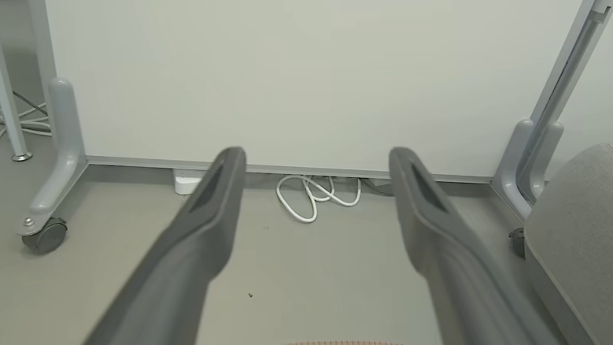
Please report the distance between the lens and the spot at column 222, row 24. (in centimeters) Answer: 66 centimeters
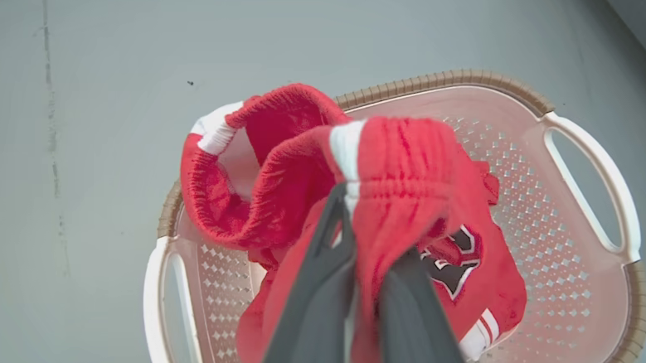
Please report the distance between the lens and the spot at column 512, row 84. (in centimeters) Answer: 28 centimeters
